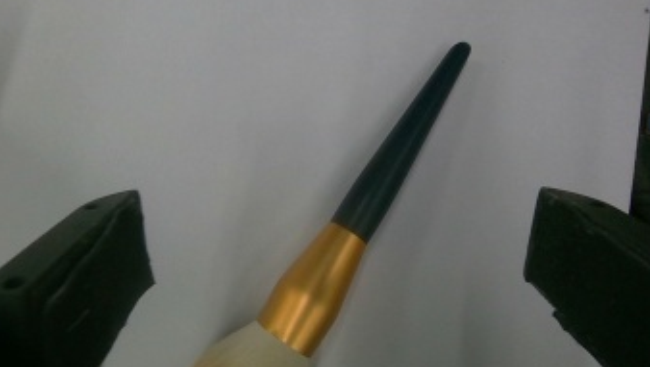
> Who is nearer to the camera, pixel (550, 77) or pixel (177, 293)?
pixel (177, 293)
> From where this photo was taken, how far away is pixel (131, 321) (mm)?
158
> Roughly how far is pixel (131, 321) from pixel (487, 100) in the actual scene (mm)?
177
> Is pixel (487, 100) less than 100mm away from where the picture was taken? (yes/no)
No.
